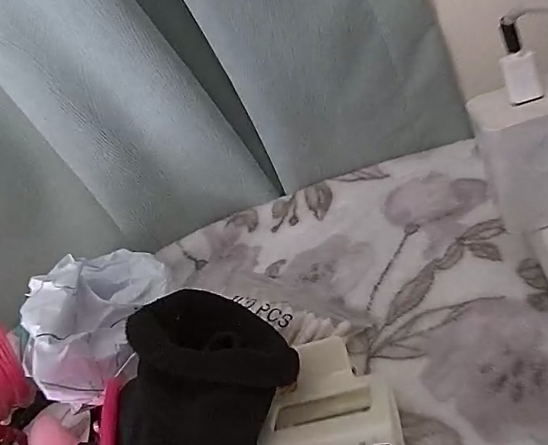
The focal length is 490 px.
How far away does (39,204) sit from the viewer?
328mm

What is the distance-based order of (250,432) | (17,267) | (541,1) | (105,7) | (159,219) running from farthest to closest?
(17,267) → (159,219) → (541,1) → (105,7) → (250,432)

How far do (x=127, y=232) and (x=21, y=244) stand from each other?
9.9 centimetres

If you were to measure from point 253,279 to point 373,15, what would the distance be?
170mm

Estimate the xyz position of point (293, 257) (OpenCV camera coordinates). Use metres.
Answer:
(0.012, 0.021, 0.286)

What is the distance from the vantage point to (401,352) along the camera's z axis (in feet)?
0.650

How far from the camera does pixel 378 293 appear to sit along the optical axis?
0.759ft

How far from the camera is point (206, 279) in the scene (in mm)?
314

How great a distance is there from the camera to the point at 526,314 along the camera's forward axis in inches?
7.10

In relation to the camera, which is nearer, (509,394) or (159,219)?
(509,394)

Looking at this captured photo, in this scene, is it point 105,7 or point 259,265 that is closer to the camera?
point 105,7

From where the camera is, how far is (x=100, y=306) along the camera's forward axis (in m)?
0.242

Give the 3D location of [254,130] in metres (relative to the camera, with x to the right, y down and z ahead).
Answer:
(-0.011, -0.055, 0.287)

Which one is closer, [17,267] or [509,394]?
[509,394]

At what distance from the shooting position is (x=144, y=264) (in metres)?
0.273

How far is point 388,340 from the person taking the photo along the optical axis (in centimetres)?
20.7

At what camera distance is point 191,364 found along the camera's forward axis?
148mm

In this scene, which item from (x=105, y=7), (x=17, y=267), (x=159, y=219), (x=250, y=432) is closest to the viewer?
(x=250, y=432)

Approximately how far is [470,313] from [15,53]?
25.9 centimetres

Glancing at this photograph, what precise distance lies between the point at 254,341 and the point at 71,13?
0.184 m

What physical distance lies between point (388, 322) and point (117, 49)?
19.0 cm

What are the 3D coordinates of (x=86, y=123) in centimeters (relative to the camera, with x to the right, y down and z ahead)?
(-10.6, -6.1, 26.6)

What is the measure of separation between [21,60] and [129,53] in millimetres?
61
